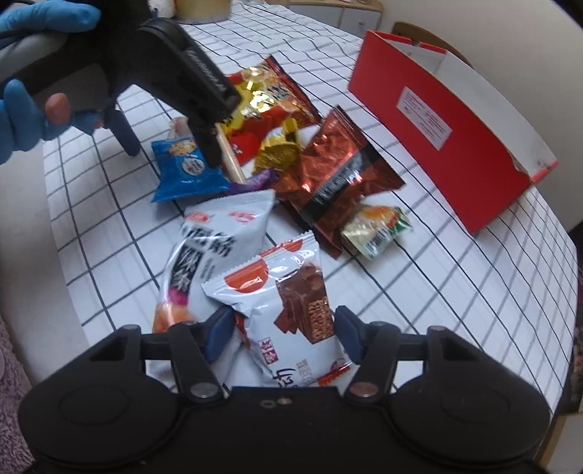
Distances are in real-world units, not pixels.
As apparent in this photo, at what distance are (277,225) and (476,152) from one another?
0.22 m

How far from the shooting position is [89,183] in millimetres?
215

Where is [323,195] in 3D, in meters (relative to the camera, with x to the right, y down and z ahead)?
(0.027, -0.038, 0.194)

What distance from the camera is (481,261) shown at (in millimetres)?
247

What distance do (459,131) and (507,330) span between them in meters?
0.22

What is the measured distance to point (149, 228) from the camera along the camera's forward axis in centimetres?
20.5

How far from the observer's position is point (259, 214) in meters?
0.18

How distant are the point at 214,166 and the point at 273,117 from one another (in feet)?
0.25

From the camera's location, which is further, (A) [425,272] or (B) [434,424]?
(A) [425,272]

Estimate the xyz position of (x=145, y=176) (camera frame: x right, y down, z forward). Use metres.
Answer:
(-0.133, -0.069, 0.228)

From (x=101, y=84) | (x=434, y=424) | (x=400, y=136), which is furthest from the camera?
(x=400, y=136)

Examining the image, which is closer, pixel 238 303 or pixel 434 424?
pixel 434 424

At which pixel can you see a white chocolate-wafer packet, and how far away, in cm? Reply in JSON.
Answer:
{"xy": [281, 310], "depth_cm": 14.1}

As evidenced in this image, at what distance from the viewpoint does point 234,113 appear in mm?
229

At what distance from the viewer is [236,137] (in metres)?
0.23

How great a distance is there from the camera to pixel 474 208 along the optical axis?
0.795 ft

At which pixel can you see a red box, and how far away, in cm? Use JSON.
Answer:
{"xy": [448, 146], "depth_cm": 24.3}

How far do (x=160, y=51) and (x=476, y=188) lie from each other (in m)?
0.30

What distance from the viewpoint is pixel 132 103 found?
277mm
